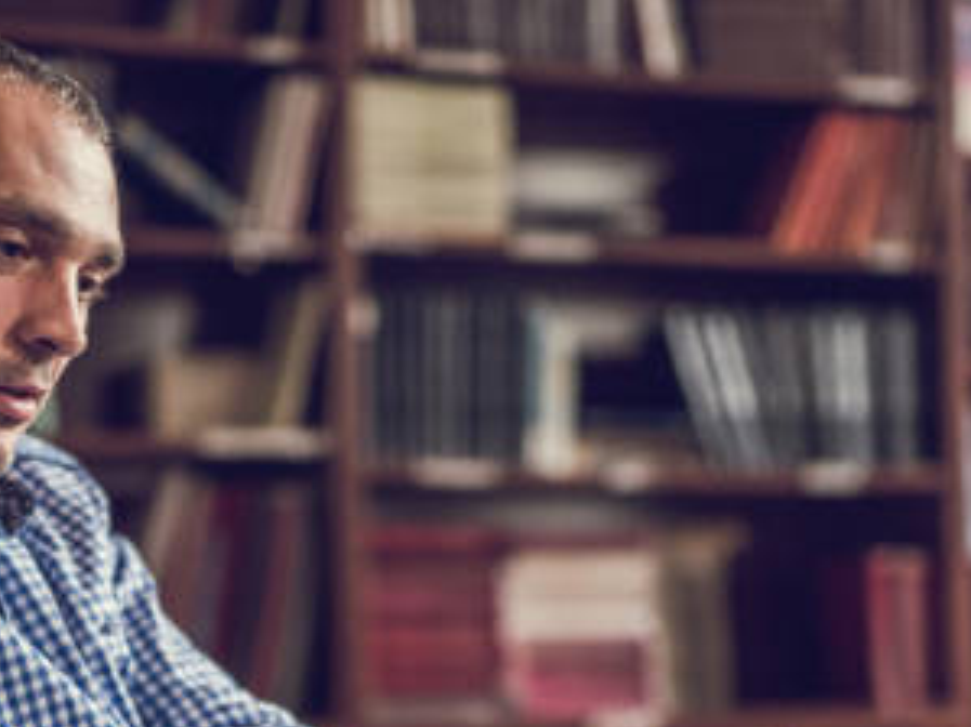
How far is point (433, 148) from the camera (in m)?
2.977
